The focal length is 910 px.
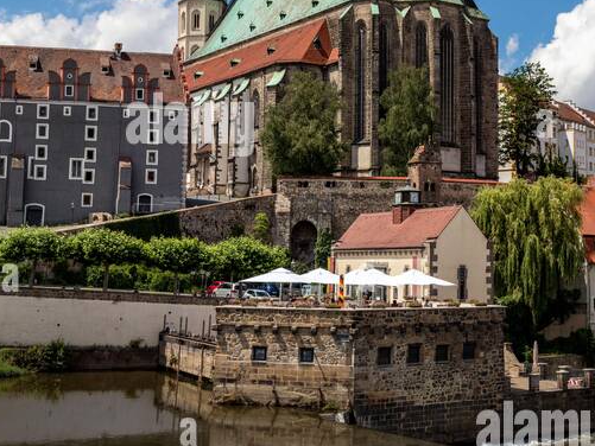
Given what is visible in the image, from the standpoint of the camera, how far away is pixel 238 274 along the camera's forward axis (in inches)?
2216

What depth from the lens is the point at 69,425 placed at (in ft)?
113

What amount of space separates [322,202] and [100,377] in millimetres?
24832

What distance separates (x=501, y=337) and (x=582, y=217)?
58.3 feet

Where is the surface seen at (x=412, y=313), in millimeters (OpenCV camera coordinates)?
(4711, 3758, 38963)

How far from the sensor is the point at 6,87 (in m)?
72.5

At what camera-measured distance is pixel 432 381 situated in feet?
130

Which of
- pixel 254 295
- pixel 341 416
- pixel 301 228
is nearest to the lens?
pixel 341 416

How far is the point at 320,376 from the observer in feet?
124

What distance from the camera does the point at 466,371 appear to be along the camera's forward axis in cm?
4074

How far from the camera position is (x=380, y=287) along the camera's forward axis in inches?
2023

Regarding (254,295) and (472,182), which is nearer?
(254,295)

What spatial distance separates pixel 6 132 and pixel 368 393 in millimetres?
45467

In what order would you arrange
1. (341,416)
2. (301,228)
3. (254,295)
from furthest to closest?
(301,228) → (254,295) → (341,416)

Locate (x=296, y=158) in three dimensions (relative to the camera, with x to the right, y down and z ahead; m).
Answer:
(-0.17, -4.87, 68.18)

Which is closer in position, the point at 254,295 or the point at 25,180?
the point at 254,295

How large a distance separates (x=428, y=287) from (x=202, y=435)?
1773 centimetres

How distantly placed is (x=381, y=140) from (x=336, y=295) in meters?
33.6

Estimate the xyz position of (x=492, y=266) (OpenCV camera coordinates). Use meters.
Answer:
(10.30, 2.27, 50.46)

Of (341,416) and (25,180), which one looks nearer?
(341,416)

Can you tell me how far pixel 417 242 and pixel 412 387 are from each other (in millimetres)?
12414

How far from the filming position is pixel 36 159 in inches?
2861

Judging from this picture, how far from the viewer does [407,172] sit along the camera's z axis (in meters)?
68.2
